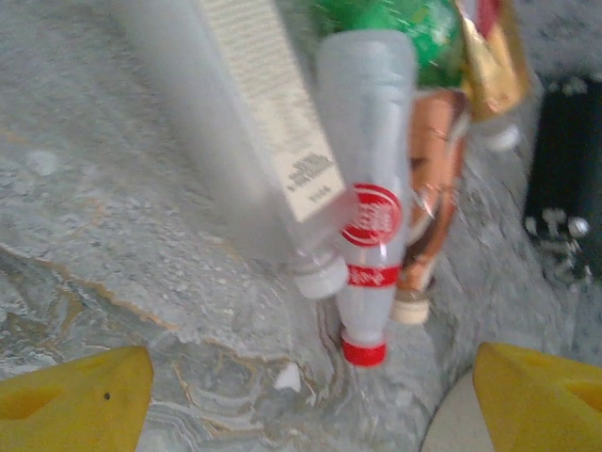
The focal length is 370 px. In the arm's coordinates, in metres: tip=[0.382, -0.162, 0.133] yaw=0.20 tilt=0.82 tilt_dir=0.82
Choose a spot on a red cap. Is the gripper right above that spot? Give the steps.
Red cap: at (364, 353)
Where the gripper would land: (157, 297)
Offset right in the image ≈ 0.124 m
Offset up in the image ≈ -0.050 m
Image right, in the arm's axes = (cos(yaw), sin(yaw)) = (cos(0.20), sin(0.20)) = (0.980, 0.199)
Image up, in the arm's axes = (-sin(yaw), cos(yaw)) = (-0.199, 0.980)
Move = offset right × image right + offset up × image up = 0.124 × (0.980, 0.199) + (-0.050) × (-0.199, 0.980) = (0.131, -0.024) m
Goal = tip + move = (0.382, -0.162) + (0.131, -0.024) = (0.513, -0.186) m
Distance to move = √(0.131² + (-0.024)²) = 0.133 m
Lined up (within 0.02 m)? 0.133 ≥ 0.02, so no
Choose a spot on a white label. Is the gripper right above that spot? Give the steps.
White label: at (254, 122)
Where the gripper would land: (157, 297)
Offset right in the image ≈ 0.018 m
Offset up in the image ≈ 0.076 m
Image right, in the arm's axes = (cos(yaw), sin(yaw)) = (cos(0.20), sin(0.20)) = (0.980, 0.199)
Image up, in the arm's axes = (-sin(yaw), cos(yaw)) = (-0.199, 0.980)
Move = offset right × image right + offset up × image up = 0.018 × (0.980, 0.199) + 0.076 × (-0.199, 0.980) = (0.003, 0.078) m
Goal = tip + move = (0.382, -0.162) + (0.003, 0.078) = (0.385, -0.084) m
Distance to move = √(0.003² + 0.078²) = 0.078 m
Lined up (within 0.02 m)? 0.078 ≥ 0.02, so no
